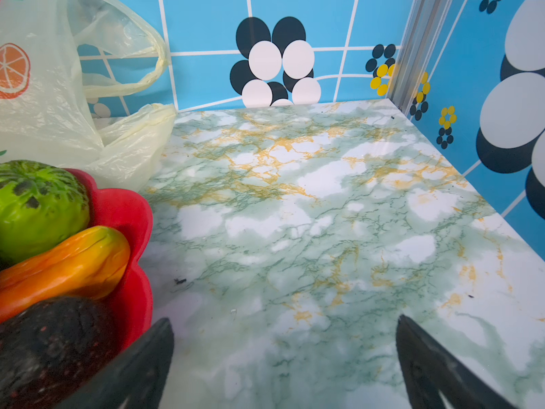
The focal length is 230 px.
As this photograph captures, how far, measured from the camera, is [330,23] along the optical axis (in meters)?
0.350

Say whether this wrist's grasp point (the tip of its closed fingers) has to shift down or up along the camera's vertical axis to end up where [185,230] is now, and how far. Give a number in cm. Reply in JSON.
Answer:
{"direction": "up", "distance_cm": 2.5}

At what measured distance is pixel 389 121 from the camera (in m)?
0.343

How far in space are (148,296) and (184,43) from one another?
364mm

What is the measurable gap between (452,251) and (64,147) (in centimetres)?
40.4

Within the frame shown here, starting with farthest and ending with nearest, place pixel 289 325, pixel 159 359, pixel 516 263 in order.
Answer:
1. pixel 516 263
2. pixel 289 325
3. pixel 159 359

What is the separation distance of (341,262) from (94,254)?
18.3 cm

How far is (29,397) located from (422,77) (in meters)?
0.544

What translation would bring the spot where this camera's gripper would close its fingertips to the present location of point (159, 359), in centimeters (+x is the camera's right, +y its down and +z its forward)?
(-4.5, 0.5, -0.8)

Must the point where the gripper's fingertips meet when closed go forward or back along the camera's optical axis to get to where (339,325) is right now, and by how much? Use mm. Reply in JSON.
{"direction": "forward", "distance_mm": 69}

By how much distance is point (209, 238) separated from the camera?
0.218m

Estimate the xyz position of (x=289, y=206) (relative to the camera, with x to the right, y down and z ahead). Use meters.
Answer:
(0.019, 0.002, 0.239)

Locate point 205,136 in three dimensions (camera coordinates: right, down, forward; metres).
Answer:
(-0.095, -0.092, 0.331)

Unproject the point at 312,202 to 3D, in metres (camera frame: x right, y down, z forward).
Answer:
(0.044, -0.002, 0.242)

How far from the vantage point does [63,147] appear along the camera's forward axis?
10.16 inches

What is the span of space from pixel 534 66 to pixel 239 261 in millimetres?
364

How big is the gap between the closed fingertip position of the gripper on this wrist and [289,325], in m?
0.079

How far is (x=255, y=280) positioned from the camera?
0.190 m

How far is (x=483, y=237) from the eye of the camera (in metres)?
0.206

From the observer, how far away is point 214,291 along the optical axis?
0.186m

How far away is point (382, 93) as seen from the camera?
0.430 meters

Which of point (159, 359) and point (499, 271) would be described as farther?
point (499, 271)

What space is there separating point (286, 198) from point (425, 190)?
155mm

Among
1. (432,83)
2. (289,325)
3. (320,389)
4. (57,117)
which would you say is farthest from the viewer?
(432,83)

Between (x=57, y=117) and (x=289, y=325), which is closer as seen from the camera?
(x=289, y=325)

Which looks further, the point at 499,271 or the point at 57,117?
the point at 57,117

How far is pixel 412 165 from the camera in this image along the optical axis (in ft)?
0.898
